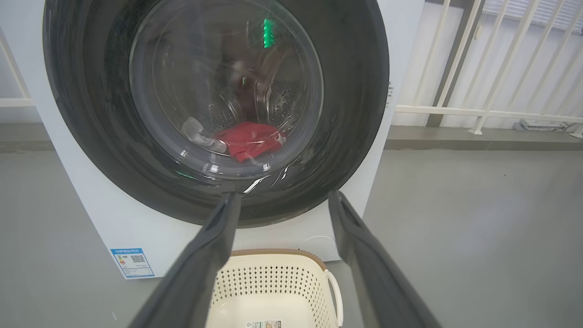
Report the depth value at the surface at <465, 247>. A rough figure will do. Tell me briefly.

Measured from the camera, the surface at <465, 247> is 30 inches away.

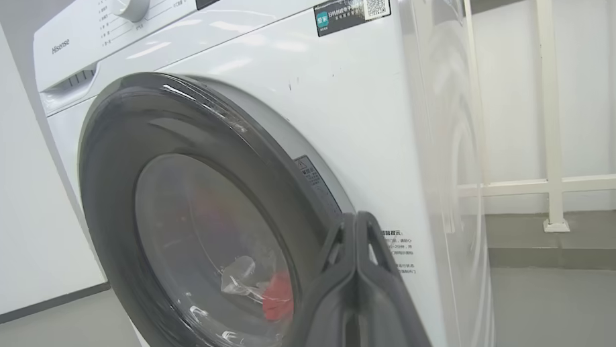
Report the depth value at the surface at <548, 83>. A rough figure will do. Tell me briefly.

Measured from the camera, the surface at <548, 83> is 37 inches away.

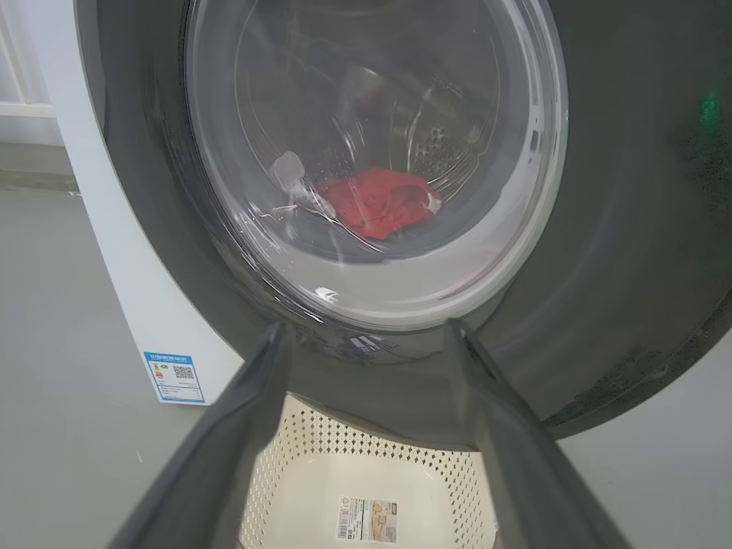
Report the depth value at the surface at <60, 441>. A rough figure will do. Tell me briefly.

Measured from the camera, the surface at <60, 441> is 20 inches away.

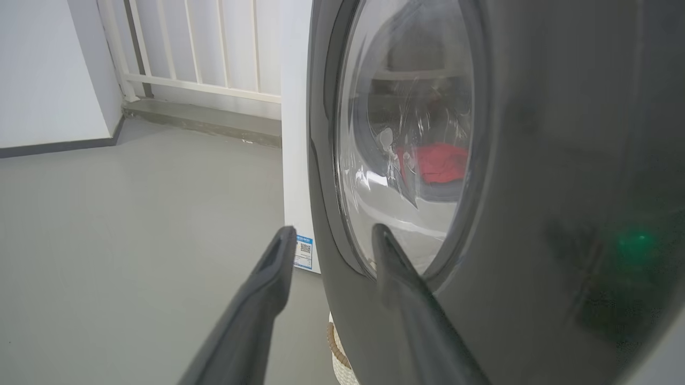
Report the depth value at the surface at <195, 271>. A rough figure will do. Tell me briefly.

Measured from the camera, the surface at <195, 271> is 24 inches away.

